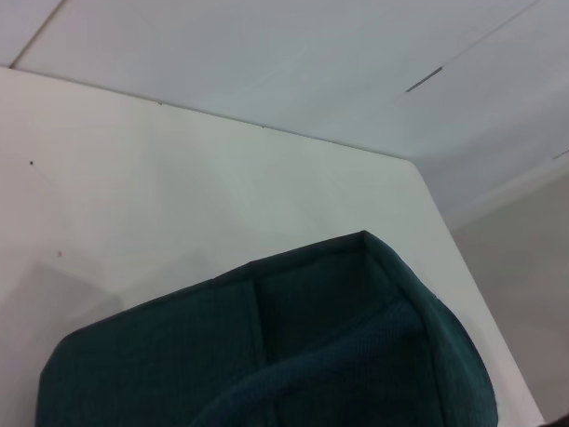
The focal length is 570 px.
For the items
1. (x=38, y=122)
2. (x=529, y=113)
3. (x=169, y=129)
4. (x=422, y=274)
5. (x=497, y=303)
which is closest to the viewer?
(x=38, y=122)

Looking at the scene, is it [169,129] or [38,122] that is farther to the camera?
[169,129]

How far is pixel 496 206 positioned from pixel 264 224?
116.1 cm

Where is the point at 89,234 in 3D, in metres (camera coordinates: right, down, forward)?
(-0.116, 0.013, 0.341)

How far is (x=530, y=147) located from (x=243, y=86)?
0.715 m

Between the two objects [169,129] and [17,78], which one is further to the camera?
[169,129]

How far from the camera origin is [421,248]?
28.17 inches

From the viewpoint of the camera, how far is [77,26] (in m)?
0.341

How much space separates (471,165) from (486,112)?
0.812 feet

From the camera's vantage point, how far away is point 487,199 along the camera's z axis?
1.342 m

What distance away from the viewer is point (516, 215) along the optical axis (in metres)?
1.527

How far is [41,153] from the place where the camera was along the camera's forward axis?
34.2 centimetres

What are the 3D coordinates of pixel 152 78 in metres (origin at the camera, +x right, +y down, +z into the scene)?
(-0.096, -0.099, 0.416)

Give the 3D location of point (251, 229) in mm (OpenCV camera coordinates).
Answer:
(-27, 13, 466)

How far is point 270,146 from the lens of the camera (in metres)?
0.549

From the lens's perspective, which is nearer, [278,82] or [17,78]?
[17,78]

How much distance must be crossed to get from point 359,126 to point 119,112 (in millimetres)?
307

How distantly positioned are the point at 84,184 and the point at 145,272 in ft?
0.219

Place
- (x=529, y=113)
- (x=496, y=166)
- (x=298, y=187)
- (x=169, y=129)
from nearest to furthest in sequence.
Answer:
1. (x=169, y=129)
2. (x=298, y=187)
3. (x=529, y=113)
4. (x=496, y=166)

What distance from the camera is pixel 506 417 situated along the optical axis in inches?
26.54

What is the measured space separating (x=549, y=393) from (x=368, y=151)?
1.159 metres

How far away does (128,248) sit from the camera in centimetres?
35.8

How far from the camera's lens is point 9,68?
0.355 meters
